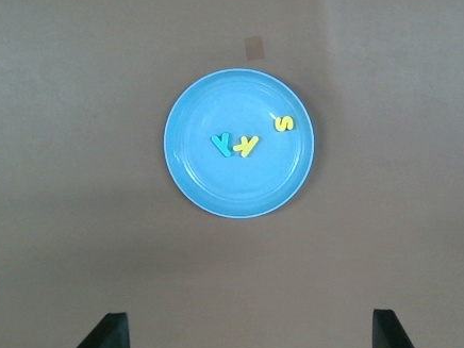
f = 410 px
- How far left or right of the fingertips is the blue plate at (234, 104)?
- 5.0 cm to the left
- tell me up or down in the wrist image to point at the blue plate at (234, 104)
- up
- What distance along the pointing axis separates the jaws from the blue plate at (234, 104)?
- 40.2 cm
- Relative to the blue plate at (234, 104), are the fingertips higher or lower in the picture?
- lower
